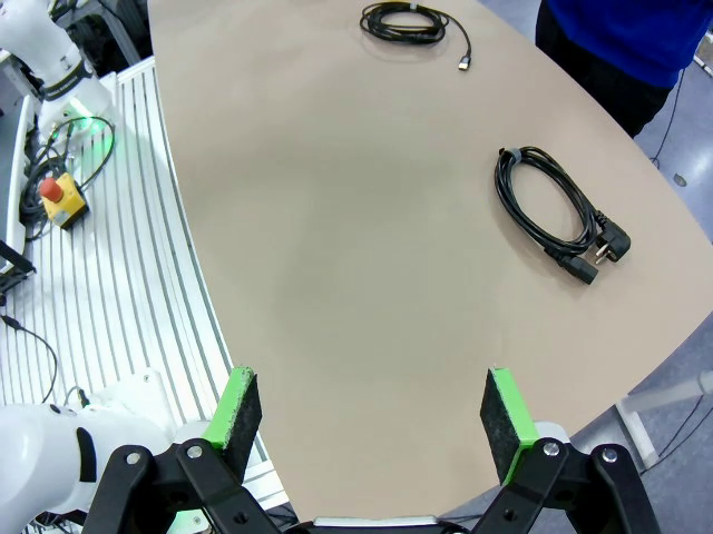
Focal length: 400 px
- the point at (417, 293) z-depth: 39.4 centimeters
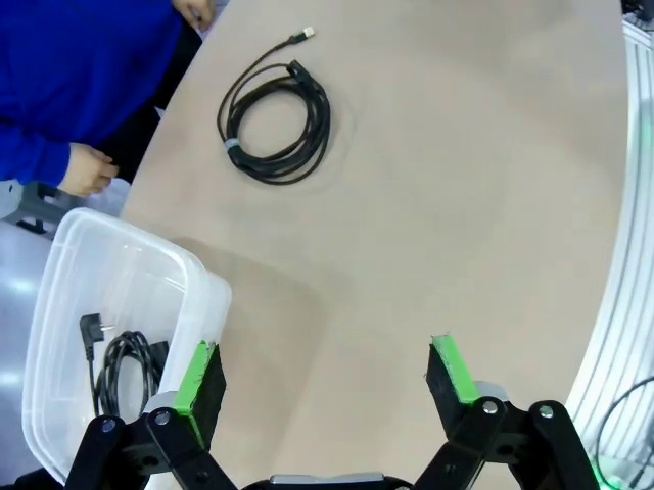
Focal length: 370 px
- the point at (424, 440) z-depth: 34.2 centimeters
